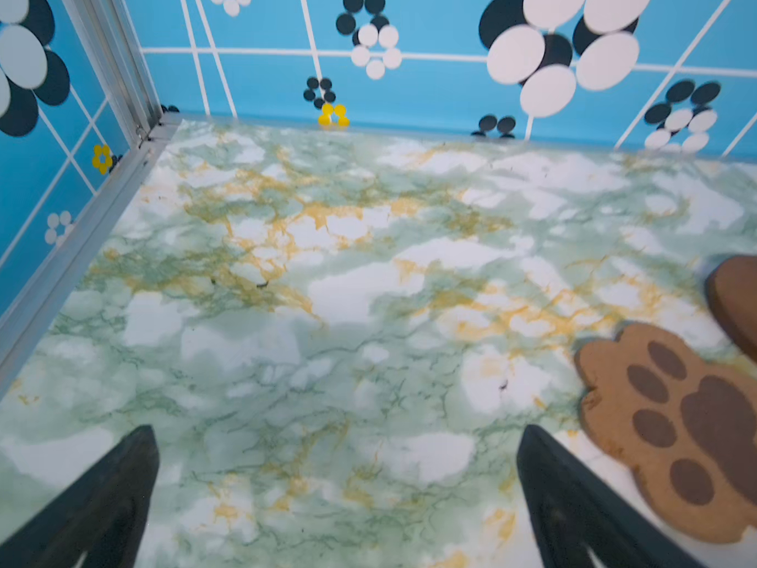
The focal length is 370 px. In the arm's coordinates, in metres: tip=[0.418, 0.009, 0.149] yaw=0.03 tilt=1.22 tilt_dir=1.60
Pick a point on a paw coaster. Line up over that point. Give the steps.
Paw coaster: pixel (699, 428)
Where the gripper would land: (329, 529)
Gap right in the picture ≈ 0.220 m
Gap up in the picture ≈ 0.041 m
Picture right, in the arm's axes = (cos(yaw), sin(yaw)) = (cos(0.03), sin(0.03)) = (1.000, 0.030)
Picture up, in the arm's axes = (-sin(yaw), cos(yaw)) = (-0.030, 1.000)
Move = gap right × picture right + gap up × picture up = 0.220 × (1.000, 0.030) + 0.041 × (-0.030, 1.000) = (0.219, 0.048) m
New position = tip + move = (0.418, 0.009) + (0.219, 0.048) = (0.637, 0.057) m
Length of the move = √(0.219² + 0.048²) = 0.224 m
Already lined up (within 0.02 m)? 0.224 ≥ 0.02, so no
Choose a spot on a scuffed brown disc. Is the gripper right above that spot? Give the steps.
Scuffed brown disc: pixel (743, 291)
Where the gripper would land: (329, 529)
Gap right in the picture ≈ 0.308 m
Gap up in the picture ≈ 0.128 m
Picture right, in the arm's axes = (cos(yaw), sin(yaw)) = (cos(0.03), sin(0.03)) = (1.000, 0.030)
Picture up, in the arm's axes = (-sin(yaw), cos(yaw)) = (-0.030, 1.000)
Move = gap right × picture right + gap up × picture up = 0.308 × (1.000, 0.030) + 0.128 × (-0.030, 1.000) = (0.304, 0.137) m
New position = tip + move = (0.418, 0.009) + (0.304, 0.137) = (0.722, 0.146) m
Length of the move = √(0.304² + 0.137²) = 0.333 m
Lined up (within 0.02 m)? 0.333 ≥ 0.02, so no
